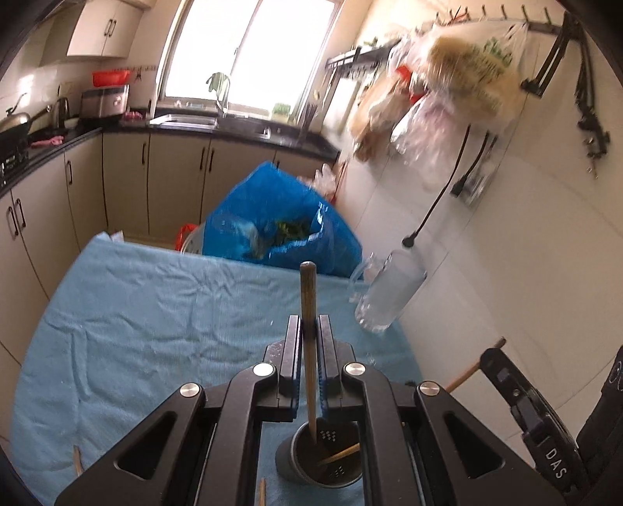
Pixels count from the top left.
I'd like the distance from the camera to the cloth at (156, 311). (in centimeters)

32.3 cm.

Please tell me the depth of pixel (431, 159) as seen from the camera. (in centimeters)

51.3 cm.

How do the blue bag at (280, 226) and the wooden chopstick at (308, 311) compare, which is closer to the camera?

The wooden chopstick.

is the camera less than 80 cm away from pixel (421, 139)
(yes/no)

Yes.

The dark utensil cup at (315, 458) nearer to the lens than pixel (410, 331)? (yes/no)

Yes.

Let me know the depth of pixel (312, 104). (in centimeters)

143.6 cm.

